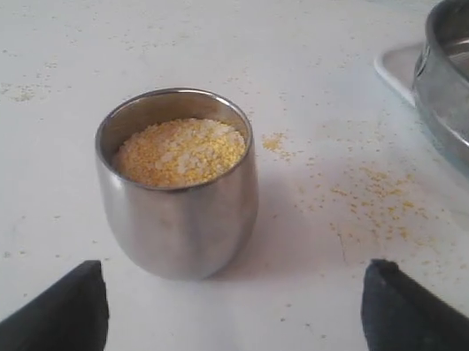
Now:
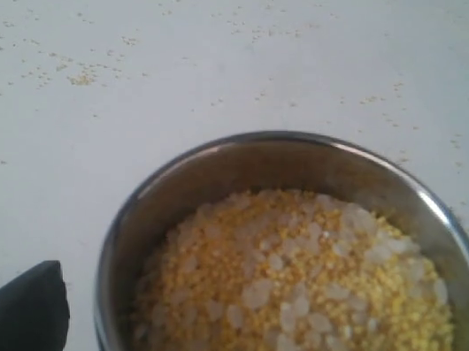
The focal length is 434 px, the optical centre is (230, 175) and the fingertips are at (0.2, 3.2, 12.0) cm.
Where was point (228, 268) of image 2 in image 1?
[152, 152]
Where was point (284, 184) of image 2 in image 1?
[173, 118]
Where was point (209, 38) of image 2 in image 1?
[110, 55]
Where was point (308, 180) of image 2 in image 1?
[184, 114]
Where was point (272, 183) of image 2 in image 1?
[166, 118]
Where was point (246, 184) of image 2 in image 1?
[154, 121]
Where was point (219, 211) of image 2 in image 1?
[142, 134]
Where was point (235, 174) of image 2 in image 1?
[147, 117]
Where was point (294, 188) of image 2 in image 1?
[178, 118]
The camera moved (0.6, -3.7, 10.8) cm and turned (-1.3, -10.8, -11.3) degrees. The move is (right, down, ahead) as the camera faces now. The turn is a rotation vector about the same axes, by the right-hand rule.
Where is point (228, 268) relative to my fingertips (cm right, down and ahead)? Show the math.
Same point in image 1: (152, 152)
Lens distortion: small
Corrected for the turn = (152, 152) rotated by (1.3, 10.8, 11.3) degrees = (241, 136)
Shift in y = 136 - 268 = -132 px
Pixels from centre = 136 - 175 = -39 px
Depth = (focal length * move down - pixels from centre * move ahead) / shift = (434 * (-3.7) - (-39) * 10.8) / (-132) = (-1605.8 - (-421.2)) / (-132) = -1184.6 / (-132) = 9.0 cm
Right of the camera = (x - centre x) * depth / focal length = (228 - 230) * 9.0 / 434 = 0.0 cm
Down from the camera = (y - centre y) * depth / focal length = (268 - 175) * 9.0 / 434 = 1.9 cm
Offset = (right, down, depth) - fingertips = (0.0, 1.9, 9.0) - (0.2, 3.2, 12.0) = (-0.2, -1.3, -3.0) cm
Between the fingers? no
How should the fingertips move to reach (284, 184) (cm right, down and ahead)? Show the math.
Same point in image 1: (173, 118)
Lens distortion: small
Corrected for the turn = (173, 118) rotated by (1.3, 10.8, 11.3) degrees = (268, 106)
Shift in y = 106 - 184 = -78 px
Pixels from centre = 106 - 175 = -69 px
Depth = (focal length * move down - pixels from centre * move ahead) / shift = (434 * (-3.7) - (-69) * 10.8) / (-78) = (-1605.8 - (-745.2)) / (-78) = -860.6 / (-78) = 11.0 cm
Right of the camera = (x - centre x) * depth / focal length = (284 - 230) * 11.0 / 434 = 1.4 cm
Down from the camera = (y - centre y) * depth / focal length = (184 - 175) * 11.0 / 434 = 0.2 cm
Offset = (right, down, depth) - fingertips = (1.4, 0.2, 11.0) - (0.2, 3.2, 12.0) = (1.2, -3.0, -1.0) cm
Between the fingers? no
